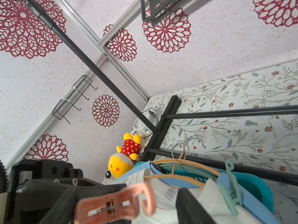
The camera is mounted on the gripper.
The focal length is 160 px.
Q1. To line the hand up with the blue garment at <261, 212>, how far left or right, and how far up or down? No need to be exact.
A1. right by 18cm and down by 13cm

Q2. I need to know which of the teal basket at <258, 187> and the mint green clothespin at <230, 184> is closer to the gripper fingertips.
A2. the mint green clothespin

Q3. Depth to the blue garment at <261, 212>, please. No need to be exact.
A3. 22cm

